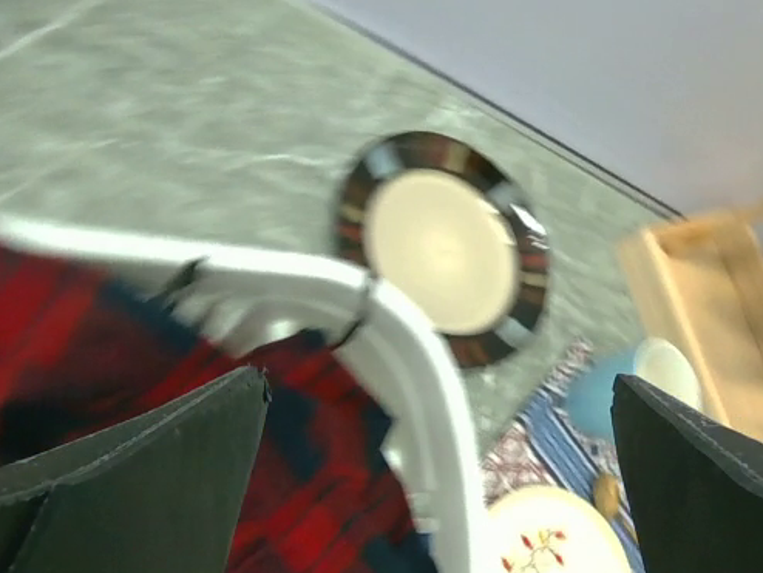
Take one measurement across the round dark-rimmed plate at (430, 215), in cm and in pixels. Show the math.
True size ~ 22.1 cm
Opposite edges: (360, 158), (538, 320)
Apparent size = sqrt((538 - 360)**2 + (320 - 158)**2) = 241 px
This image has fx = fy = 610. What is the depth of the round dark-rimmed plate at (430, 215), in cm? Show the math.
Depth = focal length * true size / apparent size = 610 * 22.1 / 241 = 55.9 cm
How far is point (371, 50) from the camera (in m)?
0.589
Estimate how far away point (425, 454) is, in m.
0.348
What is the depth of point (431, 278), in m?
0.538
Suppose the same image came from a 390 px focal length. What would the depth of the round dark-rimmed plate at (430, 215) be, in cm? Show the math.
Depth = focal length * true size / apparent size = 390 * 22.1 / 241 = 35.8 cm
